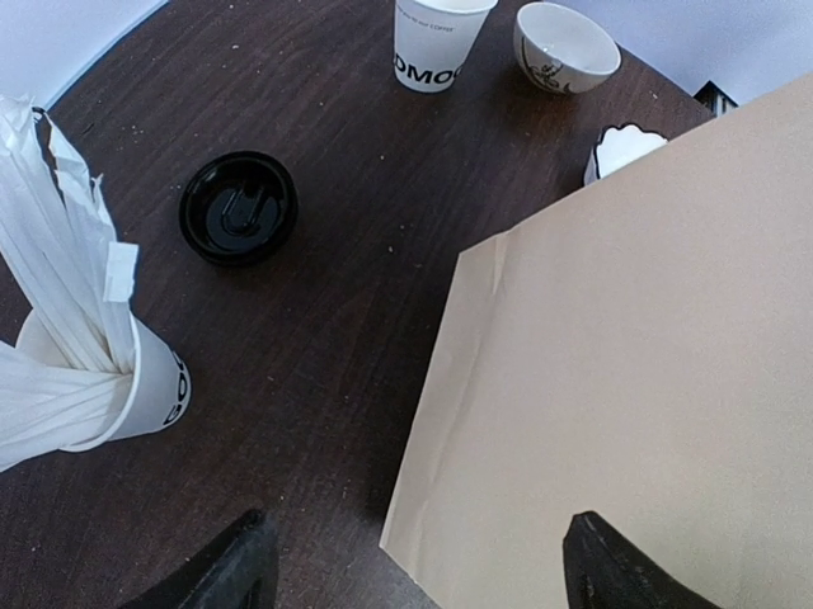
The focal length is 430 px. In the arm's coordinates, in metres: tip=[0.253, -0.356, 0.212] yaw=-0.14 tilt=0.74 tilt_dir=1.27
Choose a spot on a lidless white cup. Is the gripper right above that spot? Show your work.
Lidless white cup: pixel (436, 31)
Spot straight below the gripper: (380, 479)
Gap right in the image ≈ 0.026 m
Gap up in the image ≈ 0.333 m
Image right, in the arm's axes = (cos(yaw), sin(yaw)) = (cos(-0.14), sin(-0.14)) = (0.990, -0.140)
Image up, in the arm's axes = (-sin(yaw), cos(yaw)) = (0.140, 0.990)
Move = gap right · image right + gap up · image up = 0.026 · (0.990, -0.140) + 0.333 · (0.140, 0.990) = (0.072, 0.326) m
New position = tip + move = (0.253, -0.356) + (0.072, 0.326) = (0.325, -0.030) m
Length of the move = √(0.072² + 0.326²) = 0.334 m
Lined up (within 0.02 m)? 0.334 ≥ 0.02, so no
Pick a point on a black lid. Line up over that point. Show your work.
Black lid: pixel (238, 202)
Spot straight below the gripper: (380, 479)
Gap right in the image ≈ -0.119 m
Gap up in the image ≈ 0.196 m
Image right, in the arm's axes = (cos(yaw), sin(yaw)) = (cos(-0.14), sin(-0.14)) = (0.990, -0.140)
Image up, in the arm's axes = (-sin(yaw), cos(yaw)) = (0.140, 0.990)
Move = gap right · image right + gap up · image up = -0.119 · (0.990, -0.140) + 0.196 · (0.140, 0.990) = (-0.090, 0.211) m
New position = tip + move = (0.253, -0.356) + (-0.090, 0.211) = (0.163, -0.145) m
Length of the move = √((-0.090)² + 0.211²) = 0.229 m
Lined up before the move (within 0.02 m)? 0.229 ≥ 0.02, so no
